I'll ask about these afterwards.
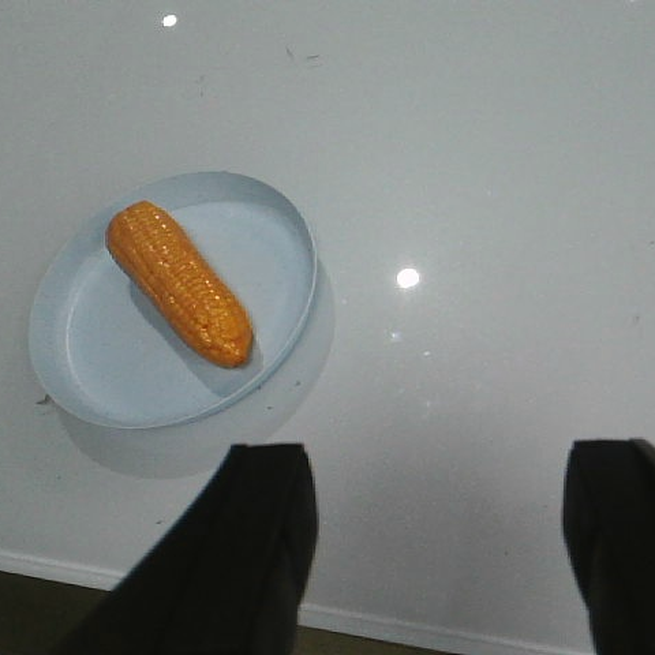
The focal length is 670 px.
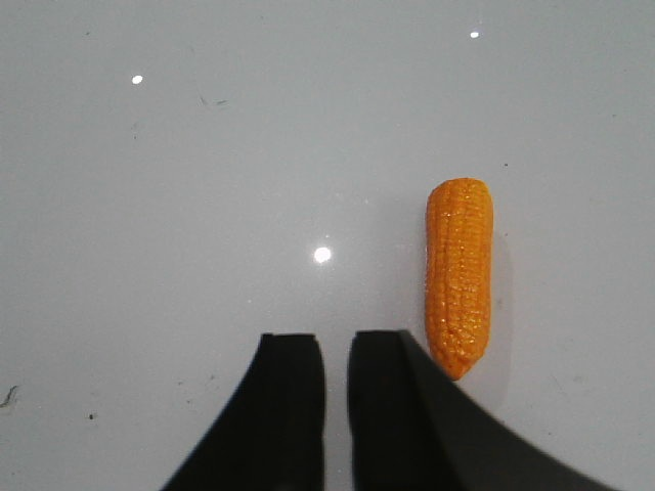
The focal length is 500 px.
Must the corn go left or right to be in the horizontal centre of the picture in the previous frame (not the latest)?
Right.
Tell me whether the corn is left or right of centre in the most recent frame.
Right.
